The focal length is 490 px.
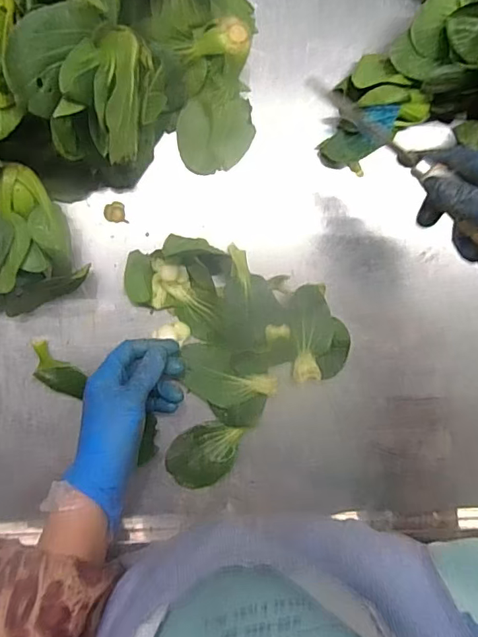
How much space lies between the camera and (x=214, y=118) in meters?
0.424

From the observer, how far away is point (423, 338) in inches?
19.51

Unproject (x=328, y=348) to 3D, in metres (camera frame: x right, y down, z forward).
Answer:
(0.079, 0.025, 0.459)

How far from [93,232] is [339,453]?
304mm

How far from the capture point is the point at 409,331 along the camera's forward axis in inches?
19.47

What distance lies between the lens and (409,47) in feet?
1.379

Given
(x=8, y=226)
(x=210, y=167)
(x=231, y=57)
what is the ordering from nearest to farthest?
(x=8, y=226)
(x=231, y=57)
(x=210, y=167)

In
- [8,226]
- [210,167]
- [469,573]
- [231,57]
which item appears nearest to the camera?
[469,573]

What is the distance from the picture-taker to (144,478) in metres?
0.449

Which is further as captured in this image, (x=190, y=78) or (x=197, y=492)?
(x=197, y=492)

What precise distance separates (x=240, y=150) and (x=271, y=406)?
9.24 inches

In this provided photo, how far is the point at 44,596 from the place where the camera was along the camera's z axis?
0.320 metres

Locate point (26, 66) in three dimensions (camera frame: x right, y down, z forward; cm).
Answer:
(-13.6, -16.2, 29.0)

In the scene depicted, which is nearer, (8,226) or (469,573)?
(469,573)

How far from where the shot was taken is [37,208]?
0.356 meters

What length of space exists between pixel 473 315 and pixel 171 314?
29.0 centimetres

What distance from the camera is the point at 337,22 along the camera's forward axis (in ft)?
1.476

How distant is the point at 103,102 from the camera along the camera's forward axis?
1.061 feet

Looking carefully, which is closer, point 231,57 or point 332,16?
point 231,57

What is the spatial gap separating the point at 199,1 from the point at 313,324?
0.297 metres

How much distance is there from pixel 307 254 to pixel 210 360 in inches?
5.29

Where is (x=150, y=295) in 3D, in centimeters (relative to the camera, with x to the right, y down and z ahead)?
(-8.0, -2.1, 43.3)

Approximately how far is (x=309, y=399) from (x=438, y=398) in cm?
13.0
